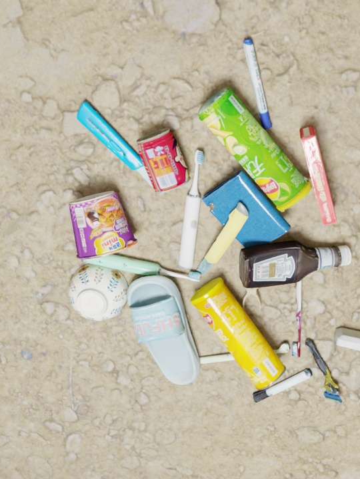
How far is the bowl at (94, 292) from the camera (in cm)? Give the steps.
Opposite edges: (68, 292), (126, 292)
Real span across the view ≈ 10.9 cm
Apparent span = 126 - 68 = 58 px
Focal length ≈ 610 px
Depth = focal length × real span / apparent span = 610 × 10.9 / 58 = 114.6 cm
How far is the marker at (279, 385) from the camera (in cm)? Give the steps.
Opposite edges: (253, 398), (311, 371)
Real span across the view ≈ 12.8 cm
Apparent span = √((311 - 253)² + (398 - 371)²) = 64 px
Depth = focal length × real span / apparent span = 610 × 12.8 / 64 = 122.0 cm
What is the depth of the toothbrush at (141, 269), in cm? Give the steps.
Opposite edges: (91, 258), (198, 280)
Real span across the view ≈ 20.2 cm
Apparent span = √((198 - 91)² + (280 - 258)²) = 109 px
Depth = focal length × real span / apparent span = 610 × 20.2 / 109 = 113.0 cm
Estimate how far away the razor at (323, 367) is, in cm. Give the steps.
Opposite edges: (311, 339), (334, 400)
Real span across the view ≈ 12.7 cm
Apparent span = √((334 - 311)² + (400 - 339)²) = 65 px
Depth = focal length × real span / apparent span = 610 × 12.7 / 65 = 119.2 cm
